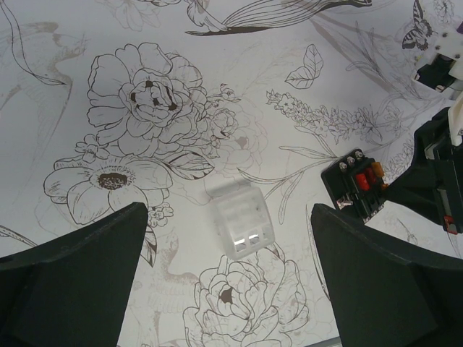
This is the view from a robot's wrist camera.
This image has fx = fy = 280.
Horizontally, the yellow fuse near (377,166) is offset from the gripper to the right.
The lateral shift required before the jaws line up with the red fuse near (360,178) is 15.1 cm right.
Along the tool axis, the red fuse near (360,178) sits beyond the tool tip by 11.7 cm.
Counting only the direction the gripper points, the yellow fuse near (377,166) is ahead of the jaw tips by 13.5 cm.
